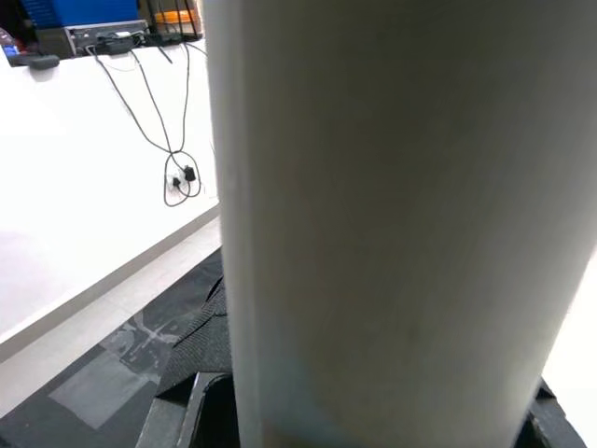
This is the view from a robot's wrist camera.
If I'm looking through this camera, how far away is the leg @ (x=402, y=215)? roughly 0.05 m
Report the depth value at point (x=421, y=150). roughly 0.04 m
How much extra depth does point (x=122, y=373) have over point (x=548, y=189)? roughly 0.26 m
From the camera, how far is point (x=570, y=304)? roughly 0.05 m
What is the Euclidean distance between point (x=225, y=42) and the leg @ (x=402, y=215)? roughly 0.03 m
